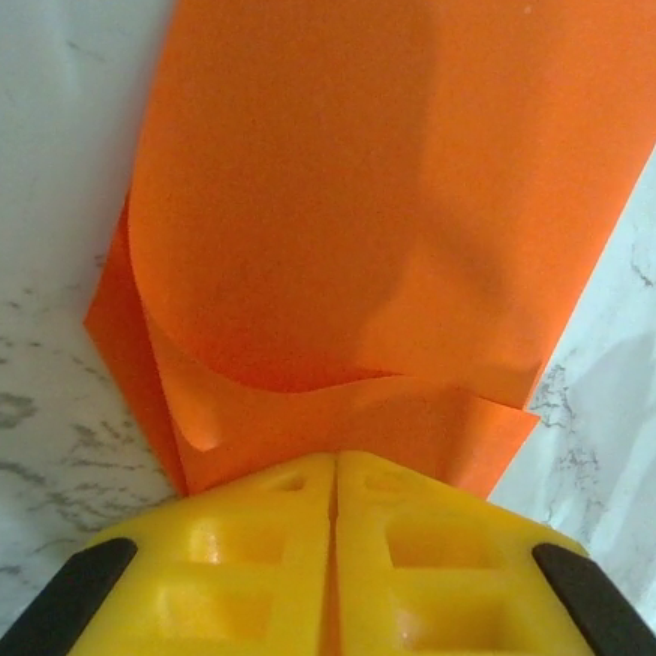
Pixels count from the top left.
left/right shift for the paper at pixel <418, 167> (cm) = right 1.1
the paper at pixel <418, 167> camera distance (cm) = 7.9
